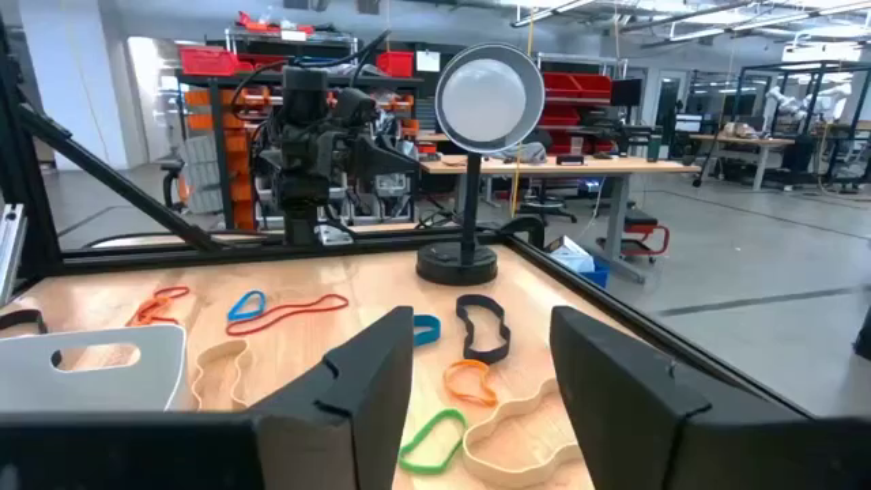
(1) Which way should I jog the tool to line it up with the desk lamp at x=491, y=83, left or right?
Solution: right
(2) How much more forward travel do the fingers need to be level with the desk lamp at x=491, y=83?
Solution: about 42.6cm
